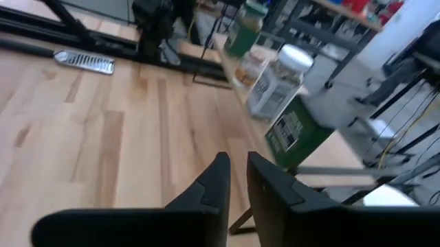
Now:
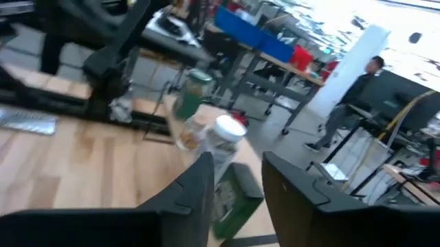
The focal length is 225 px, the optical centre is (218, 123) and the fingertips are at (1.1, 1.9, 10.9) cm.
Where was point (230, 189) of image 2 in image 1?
[296, 119]
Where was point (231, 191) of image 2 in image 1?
[297, 122]
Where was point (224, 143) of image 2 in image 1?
[289, 74]
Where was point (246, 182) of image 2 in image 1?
[315, 112]
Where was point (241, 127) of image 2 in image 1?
[308, 57]
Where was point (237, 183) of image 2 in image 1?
[305, 112]
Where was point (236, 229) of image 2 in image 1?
[300, 159]
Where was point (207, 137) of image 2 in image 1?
[270, 69]
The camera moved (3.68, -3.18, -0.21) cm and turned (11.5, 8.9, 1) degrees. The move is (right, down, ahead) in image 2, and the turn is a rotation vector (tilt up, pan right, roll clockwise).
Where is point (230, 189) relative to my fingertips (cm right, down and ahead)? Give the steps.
In image 1: (296, 119)
Lens distortion: small
Without the rotation = (296, 119) rotated by (-11.5, -8.9, -1) degrees = (260, 163)
Disparity in x = 260 - 230 = 30 px
Pixels from centre = 260 - 218 = 42 px
Depth = (focal length * move right - pixels from centre * move ahead) / disparity = (225 * 3.68 - 42 * (-0.21)) / 30 = (828 - (-8.82)) / 30 = 836.82 / 30 = 27.9 cm
Right of the camera = (x - centre x) * depth / focal length = (230 - 218) * 27.9 / 225 = 1.5 cm
Down from the camera = (y - centre y) * depth / focal length = (189 - 123) * 27.9 / 225 = 8.2 cm
From the fingertips = (right, down, depth) - fingertips = (1.5, 8.2, 27.9) - (1.1, 1.9, 10.9) = (0.4, 6.3, 17.0) cm
If I closed now, would that point be between the fingertips? no
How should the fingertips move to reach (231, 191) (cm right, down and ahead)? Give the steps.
In image 1: (297, 122)
Lens distortion: small
Without the rotation = (297, 122) rotated by (-11.5, -8.9, -1) degrees = (261, 166)
Disparity in x = 261 - 231 = 30 px
Pixels from centre = 261 - 218 = 43 px
Depth = (focal length * move right - pixels from centre * move ahead) / disparity = (225 * 3.68 - 43 * (-0.21)) / 30 = (828 - (-9.03)) / 30 = 837.03 / 30 = 27.9 cm
Right of the camera = (x - centre x) * depth / focal length = (231 - 218) * 27.9 / 225 = 1.6 cm
Down from the camera = (y - centre y) * depth / focal length = (191 - 123) * 27.9 / 225 = 8.4 cm
From the fingertips = (right, down, depth) - fingertips = (1.6, 8.4, 27.9) - (1.1, 1.9, 10.9) = (0.5, 6.5, 17.0) cm
If I closed now, would that point be between the fingertips? no
